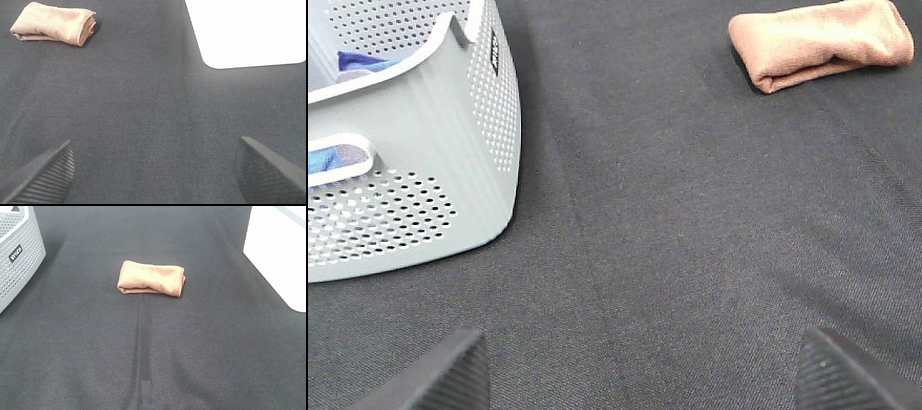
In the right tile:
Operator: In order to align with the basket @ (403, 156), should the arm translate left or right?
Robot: My answer: left.
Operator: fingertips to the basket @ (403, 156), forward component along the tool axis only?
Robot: The basket @ (403, 156): 25.7 centimeters.
